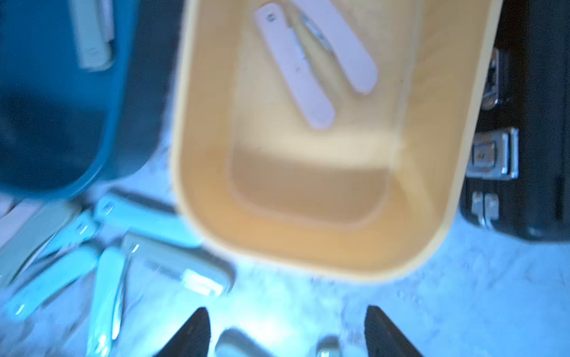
Between the spot at pixel (351, 321) and the spot at pixel (399, 203), the one closer to the camera is the spot at pixel (399, 203).
The z-distance from the camera to the spot at pixel (531, 111) is 0.129 m.
Looking through the camera, the spot at pixel (181, 134) is about 0.132 m away.
The straight-line distance between the spot at pixel (399, 203) and the spot at pixel (117, 206) is 0.227 m.
The z-distance from the camera to the spot at pixel (117, 206) is 0.195 m.
